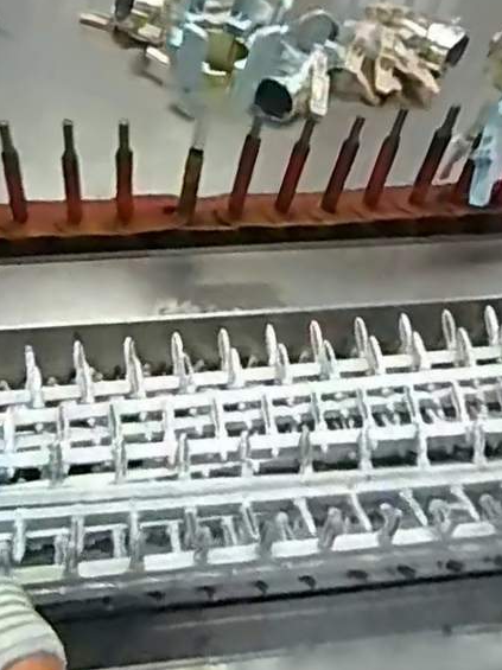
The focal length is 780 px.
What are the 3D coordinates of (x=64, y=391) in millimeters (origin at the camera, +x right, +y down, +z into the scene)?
(-172, 52, 706)

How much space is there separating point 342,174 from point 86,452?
1.242ft

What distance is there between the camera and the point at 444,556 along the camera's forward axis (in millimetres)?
728

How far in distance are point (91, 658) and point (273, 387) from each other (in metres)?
0.314

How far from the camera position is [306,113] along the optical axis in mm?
958

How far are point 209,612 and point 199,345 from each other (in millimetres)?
260

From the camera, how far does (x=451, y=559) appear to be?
0.745m

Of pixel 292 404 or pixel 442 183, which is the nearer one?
pixel 292 404

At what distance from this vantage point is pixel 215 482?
27.18 inches

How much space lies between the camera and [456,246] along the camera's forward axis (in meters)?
0.878

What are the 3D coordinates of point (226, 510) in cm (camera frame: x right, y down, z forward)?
(-2.2, 14.6, 66.1)

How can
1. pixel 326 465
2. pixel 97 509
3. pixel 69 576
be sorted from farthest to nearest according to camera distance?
pixel 326 465, pixel 97 509, pixel 69 576

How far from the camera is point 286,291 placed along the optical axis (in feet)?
2.916

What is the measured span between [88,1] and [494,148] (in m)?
0.790

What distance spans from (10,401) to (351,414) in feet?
1.044

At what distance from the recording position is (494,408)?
2.583 feet

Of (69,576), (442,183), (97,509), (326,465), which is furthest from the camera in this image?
(442,183)

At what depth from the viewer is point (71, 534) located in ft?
2.062

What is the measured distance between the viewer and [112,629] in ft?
2.475

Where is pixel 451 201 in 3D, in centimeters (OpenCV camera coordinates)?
(21.9, -14.9, 88.1)

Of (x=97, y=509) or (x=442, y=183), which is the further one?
(x=442, y=183)

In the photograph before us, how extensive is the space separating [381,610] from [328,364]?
0.268m
